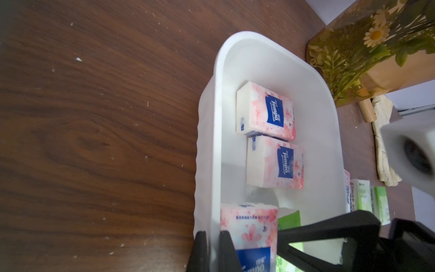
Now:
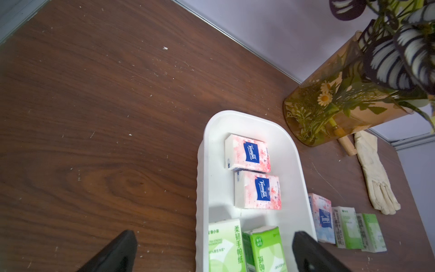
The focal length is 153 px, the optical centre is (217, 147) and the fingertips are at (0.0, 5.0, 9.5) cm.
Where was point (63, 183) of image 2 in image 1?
out of view
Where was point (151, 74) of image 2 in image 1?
out of view
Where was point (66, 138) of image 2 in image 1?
out of view
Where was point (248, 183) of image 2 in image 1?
[269, 153]
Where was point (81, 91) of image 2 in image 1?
out of view
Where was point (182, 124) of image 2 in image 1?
[170, 54]
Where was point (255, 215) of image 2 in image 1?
[269, 195]
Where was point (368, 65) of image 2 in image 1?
out of view
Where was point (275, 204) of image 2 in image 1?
[297, 183]
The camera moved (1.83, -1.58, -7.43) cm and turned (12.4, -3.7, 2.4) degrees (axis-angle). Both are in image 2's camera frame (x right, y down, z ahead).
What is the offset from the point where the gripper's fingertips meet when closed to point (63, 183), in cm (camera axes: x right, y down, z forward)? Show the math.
Same point in image 1: out of view, so can't triangulate
Estimated depth ≈ 16.7 cm
Right of the camera ≈ -16.9 cm
Down from the camera ≈ 3.6 cm
Offset = (right, down, depth) - fingertips = (-16.9, 3.6, 16.7) - (0.0, 5.0, 9.5) = (-16.9, -1.4, 7.2) cm
Between the fingers? no
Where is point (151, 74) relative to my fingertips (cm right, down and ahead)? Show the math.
Same point in image 1: out of view, so can't triangulate
Estimated depth ≈ 25.9 cm
Right of the camera ≈ -11.3 cm
Down from the camera ≈ -11.7 cm
Offset = (right, down, depth) - fingertips = (-11.3, -11.7, 25.9) - (0.0, 5.0, 9.5) = (-11.3, -16.7, 16.4) cm
Between the fingers? no
